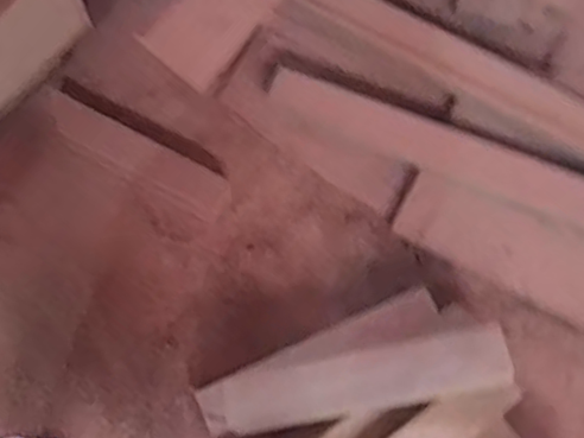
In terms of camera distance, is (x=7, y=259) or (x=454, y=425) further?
(x=7, y=259)

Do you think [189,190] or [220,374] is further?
[189,190]

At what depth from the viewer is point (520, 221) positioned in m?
1.368

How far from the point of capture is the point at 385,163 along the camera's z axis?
146.3 cm

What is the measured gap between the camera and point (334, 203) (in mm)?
1472

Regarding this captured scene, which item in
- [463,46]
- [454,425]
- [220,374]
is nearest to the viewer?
[454,425]

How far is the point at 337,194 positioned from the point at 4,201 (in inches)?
26.21

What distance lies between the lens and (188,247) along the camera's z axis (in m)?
1.446

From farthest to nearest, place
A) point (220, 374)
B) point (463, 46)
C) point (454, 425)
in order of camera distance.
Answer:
point (463, 46), point (220, 374), point (454, 425)

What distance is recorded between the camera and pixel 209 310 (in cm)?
139.1

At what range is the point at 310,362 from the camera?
1237mm

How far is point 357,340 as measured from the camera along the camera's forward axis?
1.247 meters

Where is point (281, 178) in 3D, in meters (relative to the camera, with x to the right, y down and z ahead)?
(-0.021, -0.081, 1.477)

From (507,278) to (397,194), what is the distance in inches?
10.00

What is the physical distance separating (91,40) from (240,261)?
0.552 m

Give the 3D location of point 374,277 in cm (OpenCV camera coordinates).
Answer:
(15.8, 11.2, 144.8)

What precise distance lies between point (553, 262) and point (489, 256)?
109mm

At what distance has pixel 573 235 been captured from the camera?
1.347 m

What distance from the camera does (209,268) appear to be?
1428mm

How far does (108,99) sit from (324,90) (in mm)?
446

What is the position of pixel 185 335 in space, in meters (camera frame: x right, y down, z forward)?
(-0.197, 0.215, 1.364)

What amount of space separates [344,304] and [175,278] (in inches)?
12.91
